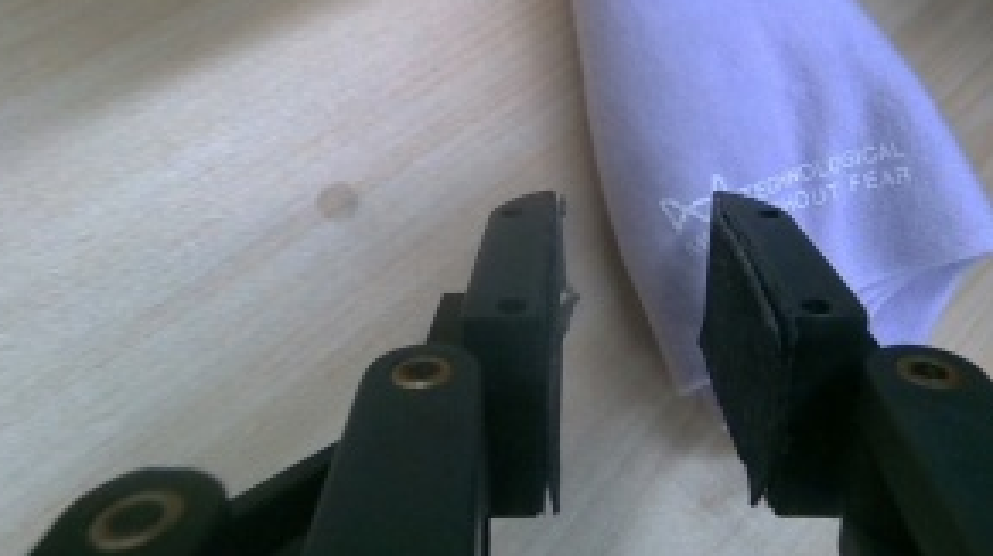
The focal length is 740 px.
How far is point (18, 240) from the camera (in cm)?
10.1
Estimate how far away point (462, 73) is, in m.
0.13
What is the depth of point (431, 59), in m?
0.13
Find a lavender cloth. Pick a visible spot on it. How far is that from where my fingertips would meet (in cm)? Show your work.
Where the fingertips would meet: pixel (626, 257), depth ≈ 11.4 cm
Lavender cloth: pixel (755, 93), depth ≈ 11.0 cm
Ahead = object depth − fingertip depth = 11.0 − 11.4 = -0.4 cm
Right of the fingertips ≈ 1.9 cm
Down from the fingertips ≈ -2.4 cm
Straight-line distance = √(ahead² + right² + down²) = √((-0.4)² + 1.9² + (-2.4)²) = 3.1 cm
